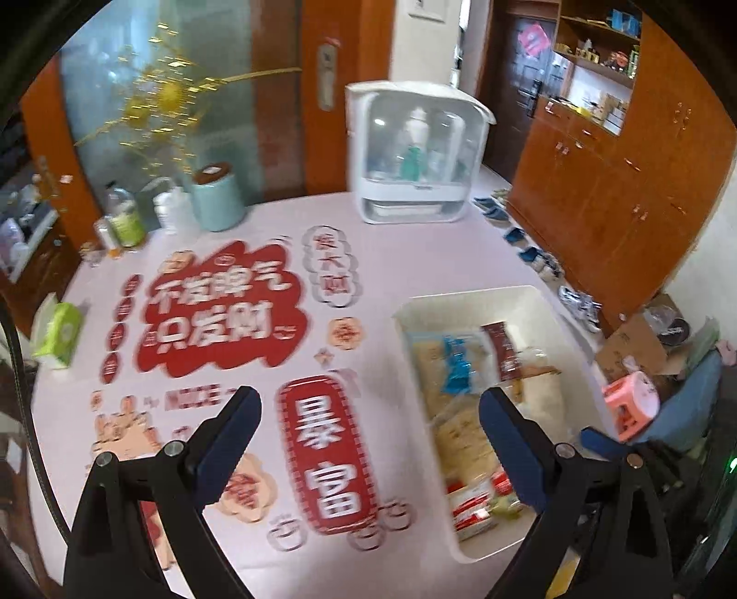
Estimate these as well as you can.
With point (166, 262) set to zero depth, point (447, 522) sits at -0.30 m.
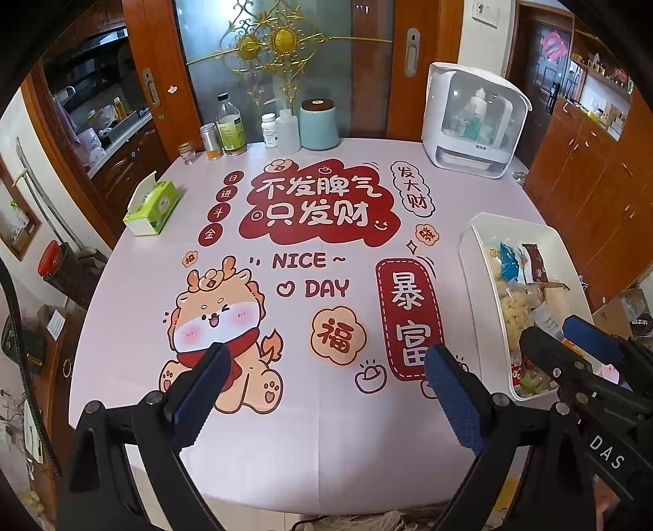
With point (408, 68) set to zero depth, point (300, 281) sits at -0.09 m.
